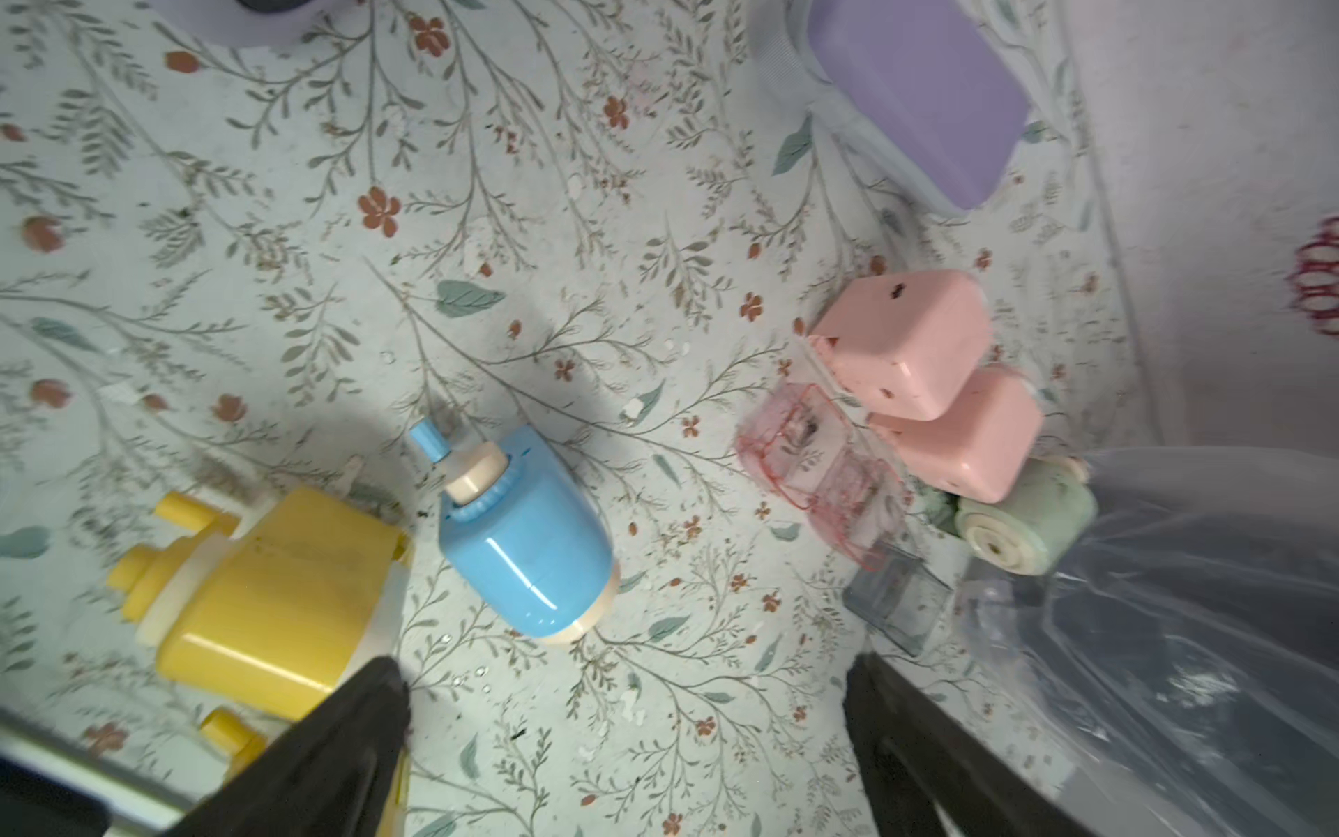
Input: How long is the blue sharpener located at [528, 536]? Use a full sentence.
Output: A ruler laid along the blue sharpener located at [528, 536] would read about 0.087 metres.
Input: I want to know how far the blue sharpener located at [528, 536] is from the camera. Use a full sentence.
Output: By my estimate, the blue sharpener located at [528, 536] is 0.174 metres from the camera.
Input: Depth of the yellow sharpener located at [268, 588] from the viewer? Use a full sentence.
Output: The depth at the yellow sharpener located at [268, 588] is 0.154 metres.
